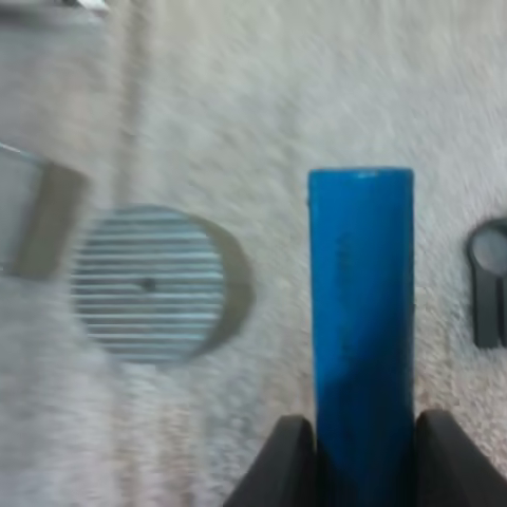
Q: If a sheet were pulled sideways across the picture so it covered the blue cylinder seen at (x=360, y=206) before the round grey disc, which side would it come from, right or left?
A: Right
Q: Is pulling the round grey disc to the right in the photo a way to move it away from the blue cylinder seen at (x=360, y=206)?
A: No
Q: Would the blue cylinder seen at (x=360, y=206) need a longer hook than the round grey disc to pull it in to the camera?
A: No
